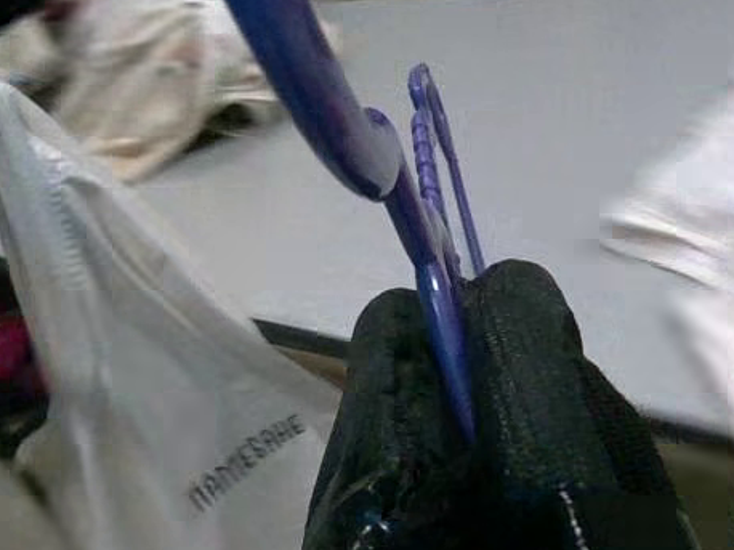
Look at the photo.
Prompt: How distant is the surface at (337, 315) from the surface at (593, 432)?
Response: Around 0.277 meters.

Prompt: How far back from the lens is the surface at (641, 374)?
Response: Around 0.252 meters.

Prompt: Estimate the distance between the camera and the surface at (681, 417).
Response: Around 0.228 meters.

Prompt: Work out how far the surface at (337, 315) is from the camera's viewpoint.
Response: Around 0.336 meters.

Prompt: What's the depth to the surface at (92, 384)?
Response: Around 0.326 meters.

Prompt: So which is further, the surface at (593, 432) or the surface at (254, 358)?
Response: The surface at (254, 358).

Prompt: distance from camera to the surface at (388, 393)?
Response: Around 0.067 meters.

